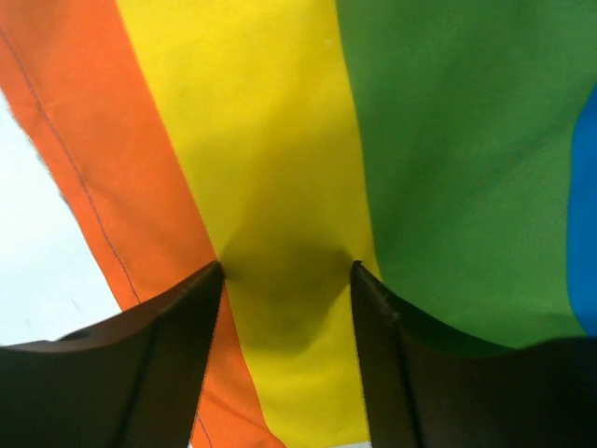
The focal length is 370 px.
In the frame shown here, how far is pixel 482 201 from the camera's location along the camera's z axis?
0.133 m

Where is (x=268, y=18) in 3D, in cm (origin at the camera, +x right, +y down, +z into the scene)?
(-0.9, -6.4, 11.2)

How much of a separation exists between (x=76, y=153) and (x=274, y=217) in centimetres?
7.7

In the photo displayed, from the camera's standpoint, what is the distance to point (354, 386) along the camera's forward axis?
16.7 centimetres

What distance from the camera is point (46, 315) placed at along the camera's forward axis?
6.50 inches

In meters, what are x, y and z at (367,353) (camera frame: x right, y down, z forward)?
(0.021, 0.038, 0.112)

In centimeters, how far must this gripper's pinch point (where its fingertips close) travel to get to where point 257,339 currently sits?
3.8

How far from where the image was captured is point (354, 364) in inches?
6.46

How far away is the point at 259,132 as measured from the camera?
4.94 inches

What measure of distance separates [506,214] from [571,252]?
3.1 centimetres

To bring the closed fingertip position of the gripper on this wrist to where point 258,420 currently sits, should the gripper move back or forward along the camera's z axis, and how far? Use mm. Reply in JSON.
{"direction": "forward", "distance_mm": 31}

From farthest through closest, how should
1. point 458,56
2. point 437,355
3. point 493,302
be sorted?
point 493,302, point 458,56, point 437,355

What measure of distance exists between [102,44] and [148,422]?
0.373 ft

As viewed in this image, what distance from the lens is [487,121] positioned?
0.121 m

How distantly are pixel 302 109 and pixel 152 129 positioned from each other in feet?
0.175

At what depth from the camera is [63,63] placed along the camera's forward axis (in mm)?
121

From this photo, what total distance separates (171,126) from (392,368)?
4.10 inches

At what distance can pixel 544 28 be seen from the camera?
0.360 ft

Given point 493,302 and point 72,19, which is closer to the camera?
point 72,19

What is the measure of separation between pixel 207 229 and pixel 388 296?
0.075 meters

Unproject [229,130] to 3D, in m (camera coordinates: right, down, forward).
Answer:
(-0.024, -0.034, 0.126)

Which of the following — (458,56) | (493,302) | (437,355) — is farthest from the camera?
(493,302)

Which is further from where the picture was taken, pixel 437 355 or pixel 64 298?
pixel 64 298

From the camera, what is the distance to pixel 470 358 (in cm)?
4.5

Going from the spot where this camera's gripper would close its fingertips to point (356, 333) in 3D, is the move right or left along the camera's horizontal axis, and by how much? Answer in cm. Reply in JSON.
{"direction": "right", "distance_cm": 2.7}

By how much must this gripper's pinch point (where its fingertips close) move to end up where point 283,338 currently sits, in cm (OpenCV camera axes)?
(-0.1, 3.2, 1.3)
